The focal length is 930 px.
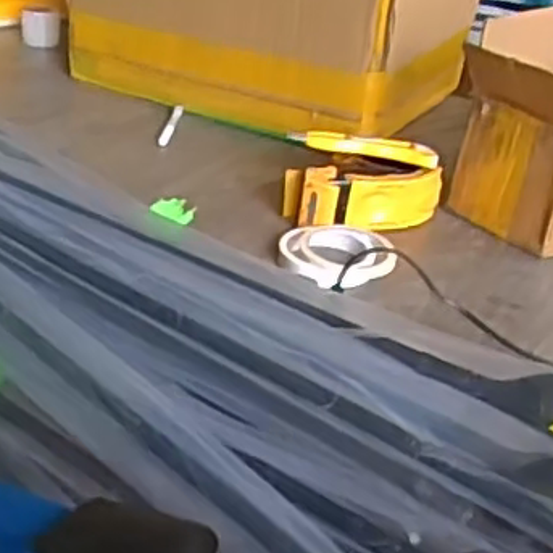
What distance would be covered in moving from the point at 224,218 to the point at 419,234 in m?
0.220

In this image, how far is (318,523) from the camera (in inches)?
20.04

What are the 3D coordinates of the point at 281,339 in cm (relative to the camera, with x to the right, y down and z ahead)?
(0.3, 3.8, 56.7)

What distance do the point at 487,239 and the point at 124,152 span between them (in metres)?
0.413

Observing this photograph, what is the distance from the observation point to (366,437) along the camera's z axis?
1.640 ft

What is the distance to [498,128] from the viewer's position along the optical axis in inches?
36.93

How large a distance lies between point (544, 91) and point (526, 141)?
0.197 feet

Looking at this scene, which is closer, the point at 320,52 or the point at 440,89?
the point at 320,52

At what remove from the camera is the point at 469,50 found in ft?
3.039

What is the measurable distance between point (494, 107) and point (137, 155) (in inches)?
15.50

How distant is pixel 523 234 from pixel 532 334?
15.4 cm

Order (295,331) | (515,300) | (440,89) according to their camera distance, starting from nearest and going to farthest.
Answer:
(295,331), (515,300), (440,89)

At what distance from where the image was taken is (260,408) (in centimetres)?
53.8

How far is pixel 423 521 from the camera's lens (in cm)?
48.2

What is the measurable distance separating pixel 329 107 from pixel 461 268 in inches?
10.98

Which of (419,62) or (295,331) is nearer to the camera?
(295,331)

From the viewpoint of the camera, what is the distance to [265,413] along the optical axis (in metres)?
0.534

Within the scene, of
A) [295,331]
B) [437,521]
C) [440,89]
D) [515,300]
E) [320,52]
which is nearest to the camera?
[437,521]

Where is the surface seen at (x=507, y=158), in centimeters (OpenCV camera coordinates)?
(22.6, -11.5, 94.1)

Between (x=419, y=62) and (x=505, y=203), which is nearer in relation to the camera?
(x=505, y=203)

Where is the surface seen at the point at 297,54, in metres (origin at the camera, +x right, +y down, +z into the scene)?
(0.023, -0.257, 1.102)

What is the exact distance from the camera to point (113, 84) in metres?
1.226

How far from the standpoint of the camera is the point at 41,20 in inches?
54.13
